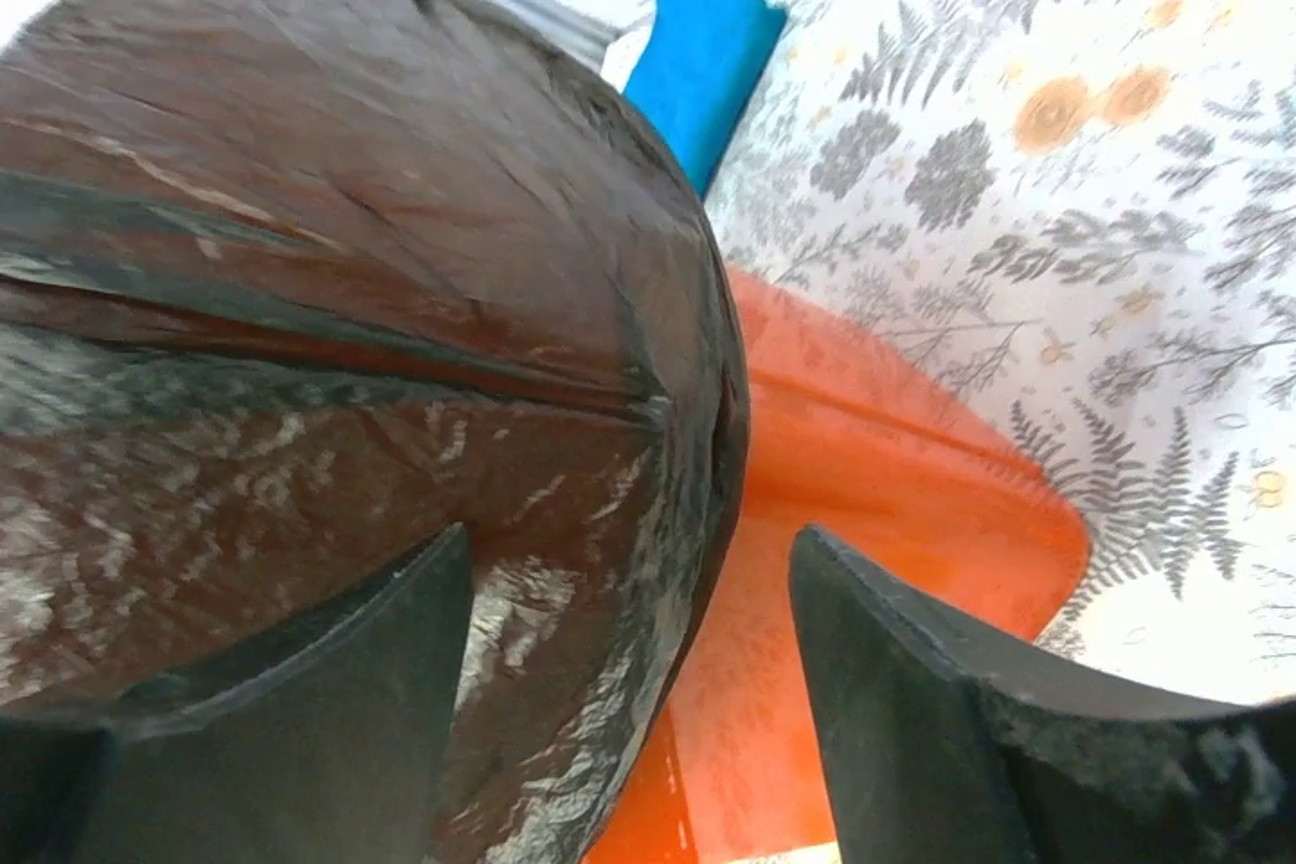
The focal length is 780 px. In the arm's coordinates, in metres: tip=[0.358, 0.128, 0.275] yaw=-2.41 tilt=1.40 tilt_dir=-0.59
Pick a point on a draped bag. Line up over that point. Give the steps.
Draped bag: pixel (314, 360)
Going straight down, the gripper lands at: (1238, 639)
Offset right in the image ~ -0.006 m
Offset up in the image ~ 0.023 m
Image right, in the arm's axes = (cos(yaw), sin(yaw)) = (cos(-2.41), sin(-2.41)) = (-0.744, -0.668)
Image up, in the arm's axes = (-sin(yaw), cos(yaw)) = (0.668, -0.744)
Move = offset right * image right + offset up * image up = -0.006 * (-0.744, -0.668) + 0.023 * (0.668, -0.744) = (0.020, -0.013) m
New position = tip + move = (0.358, 0.128) + (0.020, -0.013) = (0.378, 0.115) m
Length of the move = sqrt(0.020**2 + (-0.013)**2) = 0.024 m
Lined up already (within 0.02 m)? 0.024 >= 0.02, so no
